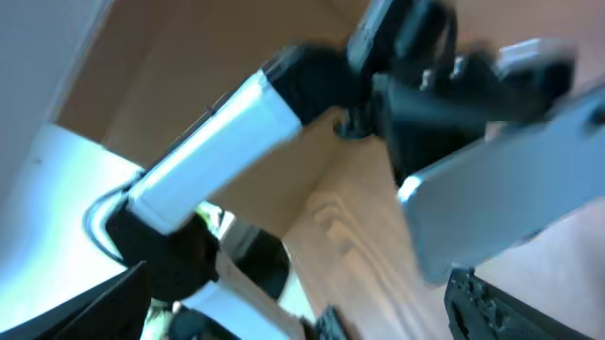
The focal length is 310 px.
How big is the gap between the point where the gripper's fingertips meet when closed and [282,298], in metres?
2.503

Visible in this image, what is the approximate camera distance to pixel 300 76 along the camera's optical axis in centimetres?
26.0

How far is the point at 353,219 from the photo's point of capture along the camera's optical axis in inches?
29.60

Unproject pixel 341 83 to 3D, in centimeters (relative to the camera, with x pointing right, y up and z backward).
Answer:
(3.6, 7.4, -26.5)

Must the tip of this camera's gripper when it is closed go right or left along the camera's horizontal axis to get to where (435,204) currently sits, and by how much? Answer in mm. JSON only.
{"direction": "right", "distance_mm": 64}

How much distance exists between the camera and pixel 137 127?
28.62 inches

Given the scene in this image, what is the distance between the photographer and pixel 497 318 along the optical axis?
0.071 meters

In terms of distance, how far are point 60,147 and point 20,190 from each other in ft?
1.681

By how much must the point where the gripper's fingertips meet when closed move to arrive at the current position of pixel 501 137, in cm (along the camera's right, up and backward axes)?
(9.5, 5.0, -4.8)

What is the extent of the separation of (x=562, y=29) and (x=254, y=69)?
610 mm

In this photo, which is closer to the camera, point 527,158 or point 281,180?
point 527,158

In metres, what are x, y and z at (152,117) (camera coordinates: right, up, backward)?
(-0.351, 0.124, -0.729)

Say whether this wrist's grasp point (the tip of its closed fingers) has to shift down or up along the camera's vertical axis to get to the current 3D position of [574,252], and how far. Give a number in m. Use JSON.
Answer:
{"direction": "down", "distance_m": 0.064}

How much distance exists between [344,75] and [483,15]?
65.0 cm

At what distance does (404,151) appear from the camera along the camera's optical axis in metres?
0.225

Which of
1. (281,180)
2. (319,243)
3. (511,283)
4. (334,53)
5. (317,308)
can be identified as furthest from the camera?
(281,180)

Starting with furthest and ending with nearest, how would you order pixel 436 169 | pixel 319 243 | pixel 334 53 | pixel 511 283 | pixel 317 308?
pixel 319 243
pixel 317 308
pixel 511 283
pixel 334 53
pixel 436 169

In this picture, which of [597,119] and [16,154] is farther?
[16,154]

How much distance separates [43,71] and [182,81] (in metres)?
2.124

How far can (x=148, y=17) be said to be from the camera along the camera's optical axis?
0.656 meters

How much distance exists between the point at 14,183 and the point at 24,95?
79.7cm

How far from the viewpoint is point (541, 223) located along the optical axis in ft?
0.551

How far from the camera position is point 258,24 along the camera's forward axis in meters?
0.731

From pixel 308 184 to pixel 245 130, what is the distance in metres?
0.740

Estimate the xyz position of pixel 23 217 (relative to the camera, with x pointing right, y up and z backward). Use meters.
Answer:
(-2.331, -0.409, -2.562)

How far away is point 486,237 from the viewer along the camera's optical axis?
161mm

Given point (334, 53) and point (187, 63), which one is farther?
point (187, 63)
